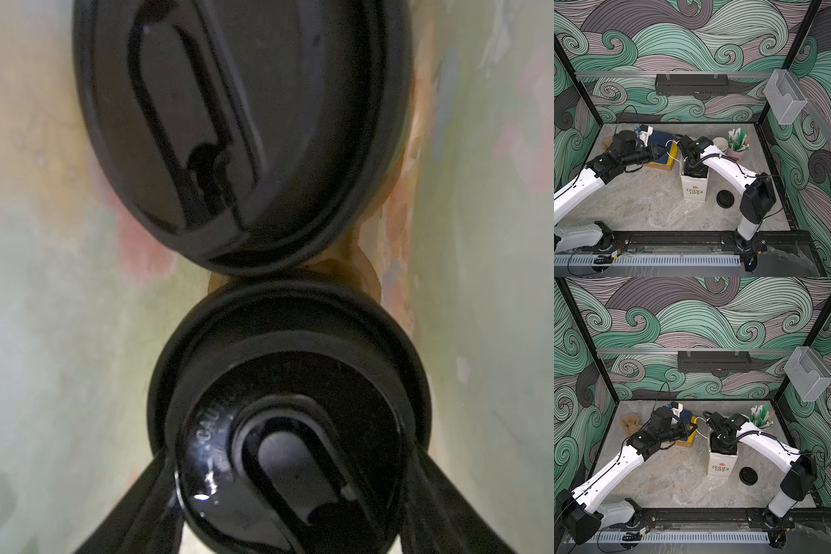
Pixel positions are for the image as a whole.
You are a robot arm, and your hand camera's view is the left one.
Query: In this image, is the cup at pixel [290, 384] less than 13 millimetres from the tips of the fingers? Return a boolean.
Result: False
